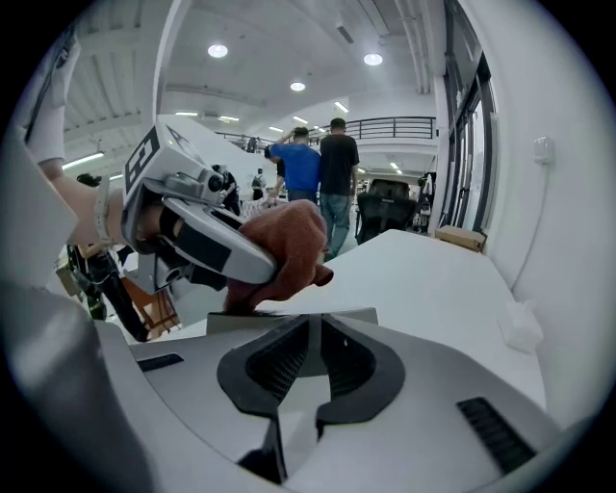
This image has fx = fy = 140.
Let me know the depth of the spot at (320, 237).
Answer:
4.3 inches
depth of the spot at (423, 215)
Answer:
129.2 inches
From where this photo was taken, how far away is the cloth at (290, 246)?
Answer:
4.0 inches
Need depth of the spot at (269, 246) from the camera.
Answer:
4.2 inches
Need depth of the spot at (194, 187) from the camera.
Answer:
4.3 inches
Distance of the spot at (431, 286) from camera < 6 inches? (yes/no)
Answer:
no
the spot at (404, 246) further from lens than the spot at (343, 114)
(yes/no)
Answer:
no
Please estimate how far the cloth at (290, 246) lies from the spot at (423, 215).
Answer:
173.2 inches
